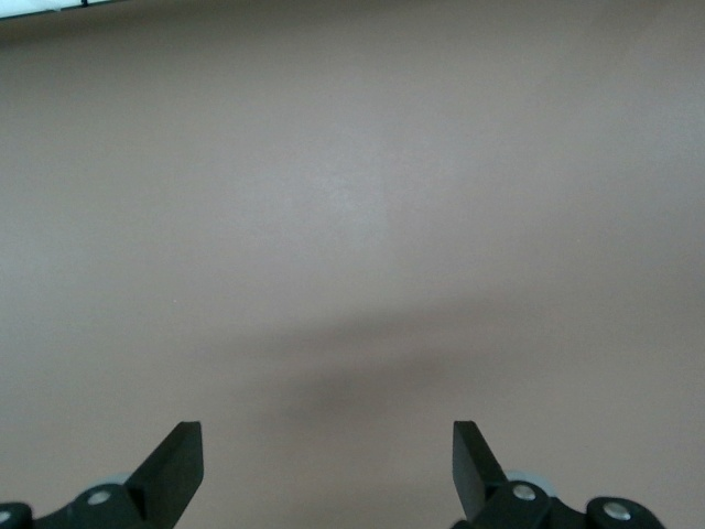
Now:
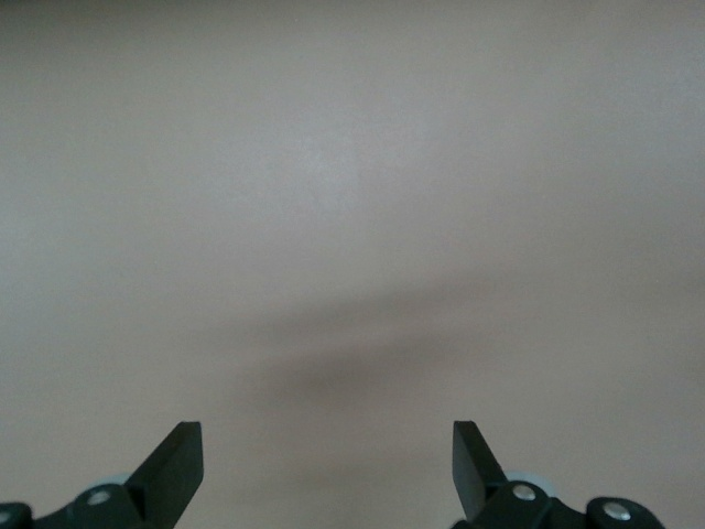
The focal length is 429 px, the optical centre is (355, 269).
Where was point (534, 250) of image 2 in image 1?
[567, 297]
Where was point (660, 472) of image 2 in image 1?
out of view
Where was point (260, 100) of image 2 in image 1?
[287, 138]
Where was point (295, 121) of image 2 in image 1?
[323, 160]
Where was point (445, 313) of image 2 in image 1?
[473, 361]
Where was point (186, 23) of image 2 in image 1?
[215, 59]
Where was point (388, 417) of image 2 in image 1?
[410, 470]
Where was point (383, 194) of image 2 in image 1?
[411, 236]
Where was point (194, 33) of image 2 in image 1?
[222, 69]
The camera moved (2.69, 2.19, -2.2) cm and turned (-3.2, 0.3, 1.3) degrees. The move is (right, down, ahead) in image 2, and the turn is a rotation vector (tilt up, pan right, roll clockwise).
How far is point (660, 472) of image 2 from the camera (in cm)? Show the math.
Same point in image 1: out of view, so can't triangulate
Depth ≈ 55.8 cm
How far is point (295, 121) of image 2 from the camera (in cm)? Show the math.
Same point in image 1: (323, 160)
Lens distortion: small
Corrected for the turn = (323, 160) rotated by (3.2, -0.3, -1.3) degrees = (317, 135)
Disparity in x = 317 − 295 = 22 px
Pixels from centre = 317 − 355 = -38 px
Depth = (focal length × move right − pixels from centre × move ahead) / disparity = (429 × 2.69 − (-38) × (-2.2)) / 22 = (1154.01 − 83.6) / 22 = 1070.41 / 22 = 48.7 cm
